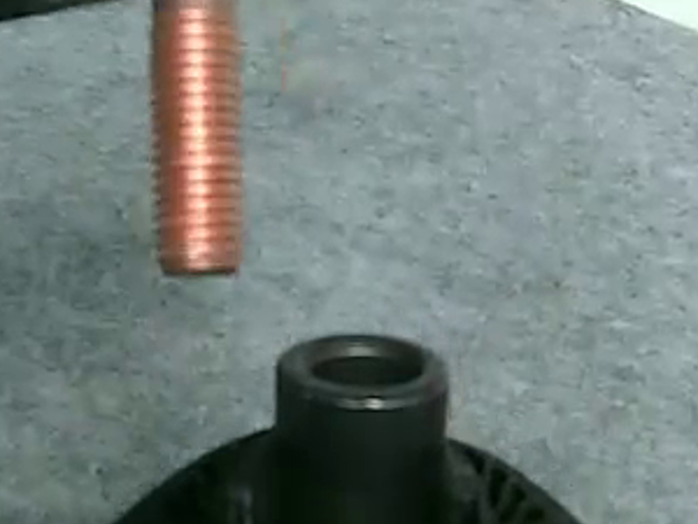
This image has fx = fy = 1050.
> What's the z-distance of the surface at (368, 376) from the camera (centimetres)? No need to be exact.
Around 13 cm.
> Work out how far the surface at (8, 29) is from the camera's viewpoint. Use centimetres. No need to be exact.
Around 41 cm.
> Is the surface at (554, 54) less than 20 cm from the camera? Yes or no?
No.
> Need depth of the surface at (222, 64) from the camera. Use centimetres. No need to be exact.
Around 11 cm.
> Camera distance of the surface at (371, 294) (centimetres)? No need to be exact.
Around 31 cm.
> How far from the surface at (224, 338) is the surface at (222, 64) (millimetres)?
Around 185 mm.
